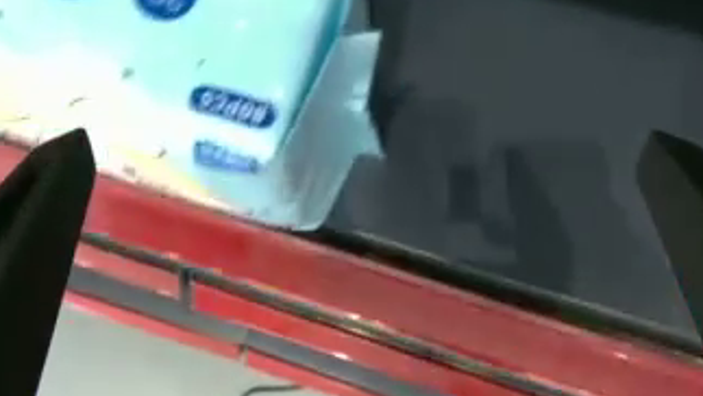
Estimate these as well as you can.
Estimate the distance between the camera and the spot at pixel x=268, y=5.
Looking through the camera, the spot at pixel x=268, y=5 is about 21.4 centimetres away.
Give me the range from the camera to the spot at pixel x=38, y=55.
The range from the camera to the spot at pixel x=38, y=55 is 21.5 centimetres.
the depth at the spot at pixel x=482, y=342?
The camera sees the spot at pixel x=482, y=342 at a depth of 30.3 centimetres.
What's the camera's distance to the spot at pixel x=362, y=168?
The camera sees the spot at pixel x=362, y=168 at a depth of 30.1 centimetres.
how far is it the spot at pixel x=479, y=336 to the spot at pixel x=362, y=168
The distance from the spot at pixel x=479, y=336 to the spot at pixel x=362, y=168 is 8.5 centimetres.
